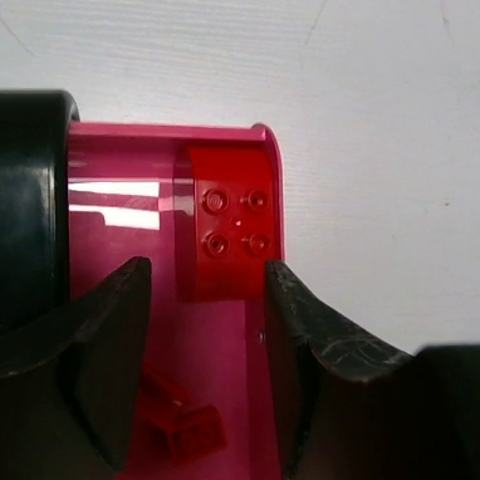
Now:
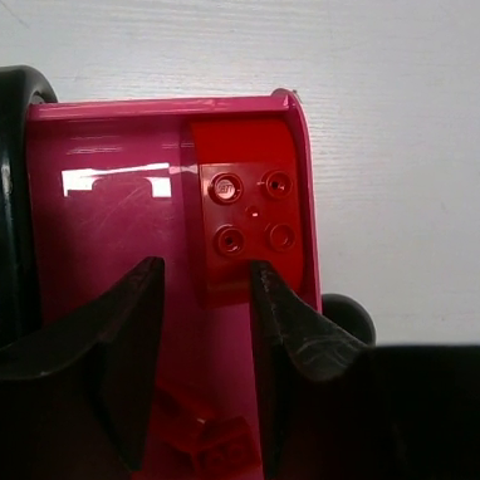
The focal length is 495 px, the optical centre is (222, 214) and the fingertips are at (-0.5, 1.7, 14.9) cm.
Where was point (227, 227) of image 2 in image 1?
[215, 232]
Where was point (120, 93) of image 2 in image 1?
[119, 119]
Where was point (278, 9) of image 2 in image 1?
[257, 57]
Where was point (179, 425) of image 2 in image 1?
[158, 404]
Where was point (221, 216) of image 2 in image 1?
[210, 224]
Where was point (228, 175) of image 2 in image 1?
[217, 190]
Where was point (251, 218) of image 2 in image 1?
[235, 226]
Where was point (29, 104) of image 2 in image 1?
[69, 121]
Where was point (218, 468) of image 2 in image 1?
[189, 447]
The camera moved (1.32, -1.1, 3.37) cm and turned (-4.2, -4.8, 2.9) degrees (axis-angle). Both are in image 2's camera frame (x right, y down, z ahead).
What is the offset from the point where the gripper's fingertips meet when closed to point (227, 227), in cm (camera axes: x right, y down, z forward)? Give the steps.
In image 1: (215, 232)
Lens distortion: small
Without the rotation = (215, 232) rotated by (4.2, 4.8, -2.9) degrees = (257, 195)
Disparity in y = 195 - 227 = -32 px
Pixels from centre = 195 - 214 = -19 px
Depth = (focal length * move down - pixels from centre * move ahead) / disparity = (495 * (-1.1) - (-19) * 3.37) / (-32) = (-544.5 - (-64.03)) / (-32) = -480.47 / (-32) = 15.0 cm
Right of the camera = (x - centre x) * depth / focal length = (227 - 222) * 15.0 / 495 = 0.2 cm
Down from the camera = (y - centre y) * depth / focal length = (227 - 214) * 15.0 / 495 = 0.4 cm
From the fingertips = (right, down, depth) - fingertips = (0.2, 0.4, 15.0) - (-0.5, 1.7, 14.9) = (0.7, -1.3, 0.1) cm
Between the fingers? maybe
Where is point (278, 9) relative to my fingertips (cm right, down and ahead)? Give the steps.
In image 1: (257, 57)
Lens distortion: small
Without the rotation = (257, 57) rotated by (4.2, 4.8, -2.9) degrees = (291, 12)
Disparity in x = 291 - 278 = 13 px
Pixels from centre = 291 - 222 = 69 px
Depth = (focal length * move right - pixels from centre * move ahead) / disparity = (495 * 1.32 - 69 * 3.37) / 13 = (653.4 - 232.53) / 13 = 420.87 / 13 = 32.4 cm
Right of the camera = (x - centre x) * depth / focal length = (278 - 222) * 32.4 / 495 = 3.7 cm
Down from the camera = (y - centre y) * depth / focal length = (9 - 214) * 32.4 / 495 = -13.4 cm
From the fingertips = (right, down, depth) - fingertips = (3.7, -13.4, 32.4) - (-0.5, 1.7, 14.9) = (4.2, -15.1, 17.5) cm
Between the fingers? no
